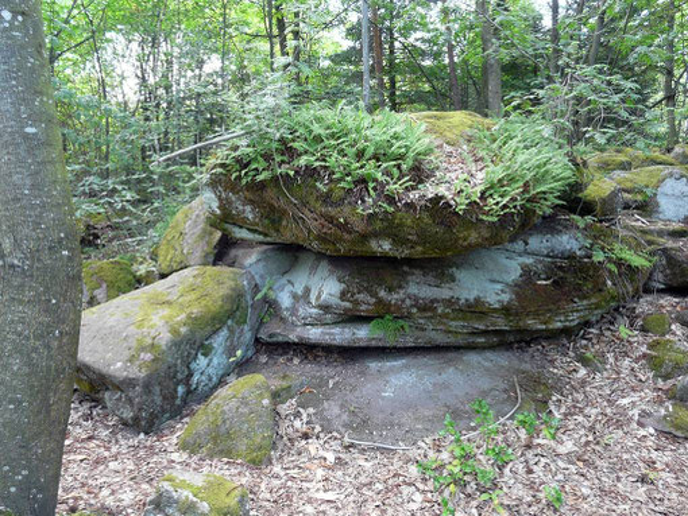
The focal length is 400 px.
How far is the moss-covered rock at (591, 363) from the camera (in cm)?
550.0
